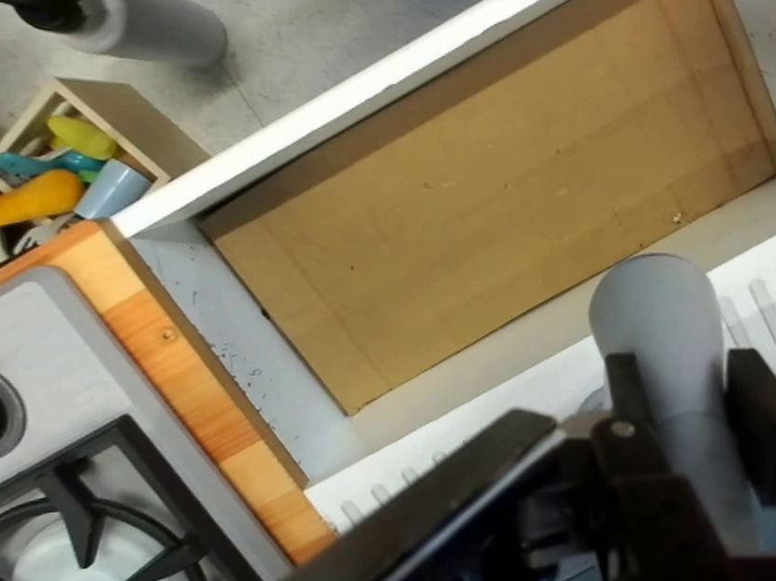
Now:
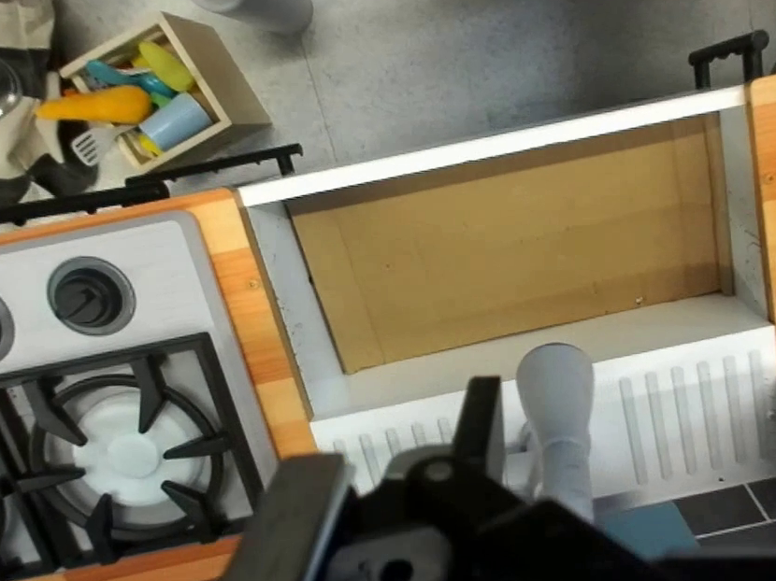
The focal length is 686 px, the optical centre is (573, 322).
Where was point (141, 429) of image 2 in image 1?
[83, 562]
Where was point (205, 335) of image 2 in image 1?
[124, 419]
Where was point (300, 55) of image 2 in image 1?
[229, 84]
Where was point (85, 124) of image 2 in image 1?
[25, 227]
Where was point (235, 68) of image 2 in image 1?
[165, 121]
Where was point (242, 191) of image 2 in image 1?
[116, 220]
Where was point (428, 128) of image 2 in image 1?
hidden
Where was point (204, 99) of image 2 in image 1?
[132, 160]
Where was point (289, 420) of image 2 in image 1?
[277, 495]
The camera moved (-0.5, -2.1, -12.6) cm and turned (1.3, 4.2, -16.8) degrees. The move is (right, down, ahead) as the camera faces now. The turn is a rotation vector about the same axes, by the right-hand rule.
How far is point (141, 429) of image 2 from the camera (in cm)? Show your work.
Same point in image 1: (83, 562)
Lens distortion: small
With the camera's turn undone = (83, 562) rotated by (-1.3, -4.2, 16.8) degrees = (-56, 424)
Parallax in x = -56 - 141 = -197 px
Pixels from centre = -56 - 573 = -629 px
Depth = (focal length * move right - pixels from centre * move ahead) / parallax = (686 * (-0.5) - (-629) * (-12.6)) / (-197) = (-343 - 7925.4) / (-197) = -8268.4 / (-197) = 42.0 cm
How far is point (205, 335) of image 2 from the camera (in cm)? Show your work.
Same point in image 1: (124, 419)
Lens distortion: small
With the camera's turn undone = (124, 419) rotated by (-1.3, -4.2, 16.8) degrees = (36, 291)
Parallax in x = 36 - 205 = -169 px
Pixels from centre = 36 - 573 = -537 px
Depth = (focal length * move right - pixels from centre * move ahead) / parallax = (686 * (-0.5) - (-537) * (-12.6)) / (-169) = (-343 - 6766.2) / (-169) = -7109.2 / (-169) = 42.1 cm
